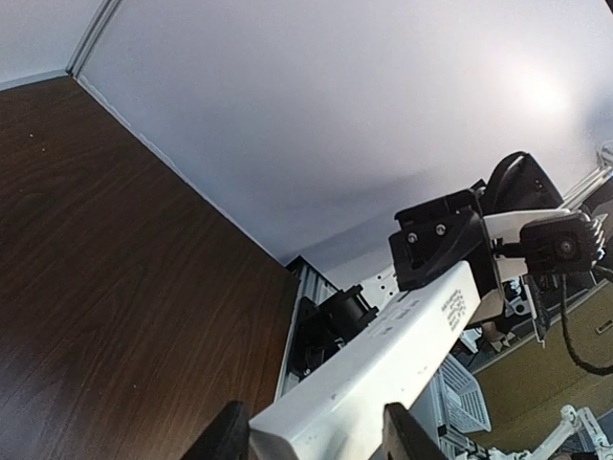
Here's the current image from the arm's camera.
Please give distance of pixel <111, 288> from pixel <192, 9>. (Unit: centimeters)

The distance is about 54.6 cm.

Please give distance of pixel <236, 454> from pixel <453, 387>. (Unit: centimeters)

The distance is about 126.7 cm.

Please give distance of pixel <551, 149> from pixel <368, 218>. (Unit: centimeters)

The distance is about 44.7 cm.

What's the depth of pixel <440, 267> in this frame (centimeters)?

Depth: 18.1 cm.

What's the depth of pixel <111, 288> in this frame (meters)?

Looks like 0.419 m.

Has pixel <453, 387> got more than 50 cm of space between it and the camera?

yes

